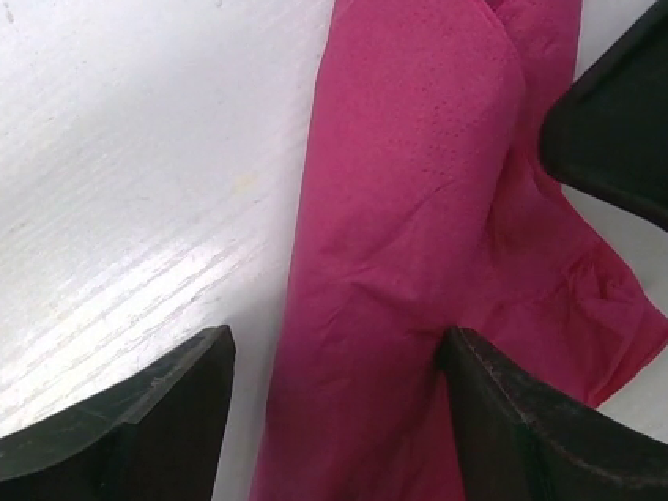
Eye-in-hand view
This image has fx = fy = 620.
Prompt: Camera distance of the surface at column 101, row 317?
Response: 15.3 centimeters

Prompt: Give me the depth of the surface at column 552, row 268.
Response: 14.6 centimeters

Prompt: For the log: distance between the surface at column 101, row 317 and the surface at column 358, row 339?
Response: 6.5 centimeters

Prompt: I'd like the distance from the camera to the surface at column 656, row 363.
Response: 15.4 centimeters

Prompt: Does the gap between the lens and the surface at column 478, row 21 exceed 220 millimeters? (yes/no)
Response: No

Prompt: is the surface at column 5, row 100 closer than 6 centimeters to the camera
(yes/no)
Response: No

